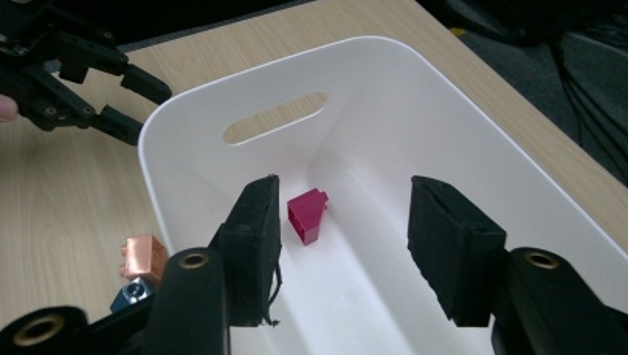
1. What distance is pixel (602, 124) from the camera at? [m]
1.298 m
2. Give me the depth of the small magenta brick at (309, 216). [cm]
27.5 cm
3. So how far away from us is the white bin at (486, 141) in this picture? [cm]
20.1 cm
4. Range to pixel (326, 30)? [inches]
18.2 in
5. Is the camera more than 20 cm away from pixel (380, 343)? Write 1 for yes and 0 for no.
1
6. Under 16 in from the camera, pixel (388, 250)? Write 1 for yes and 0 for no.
1
